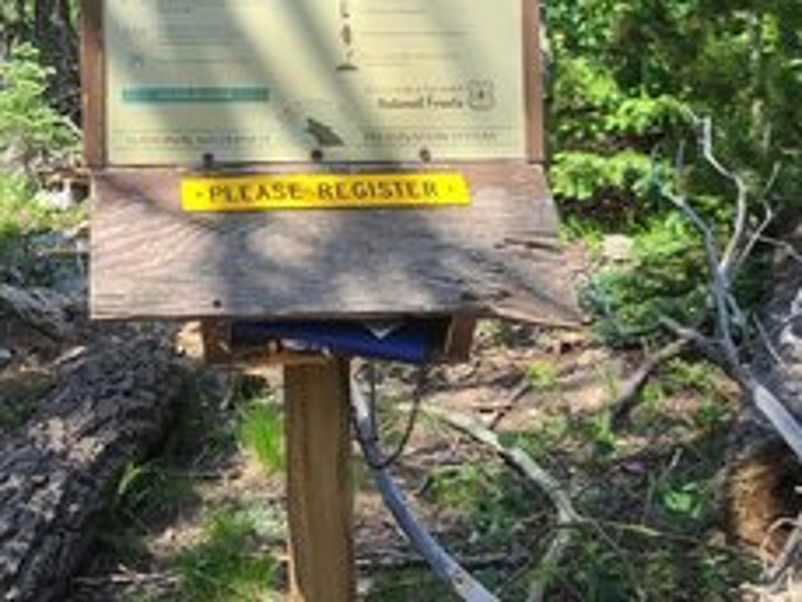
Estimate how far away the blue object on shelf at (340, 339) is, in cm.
204.3
